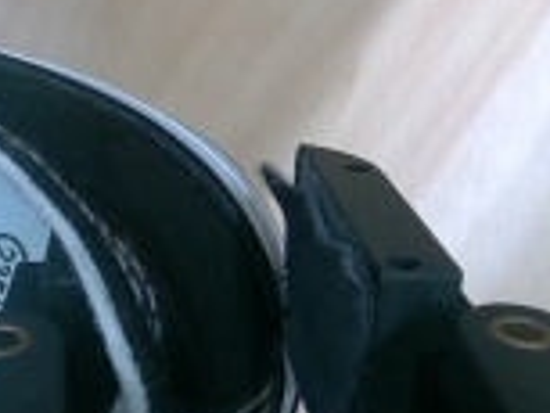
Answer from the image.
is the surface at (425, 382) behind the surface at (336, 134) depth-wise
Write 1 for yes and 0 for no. 0
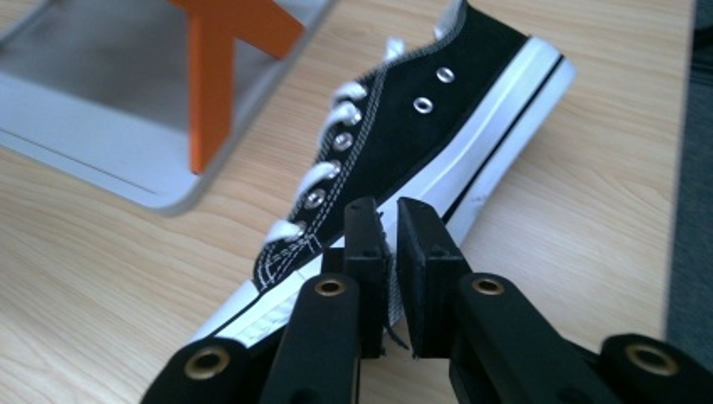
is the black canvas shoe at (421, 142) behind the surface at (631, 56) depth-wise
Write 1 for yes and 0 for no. 0
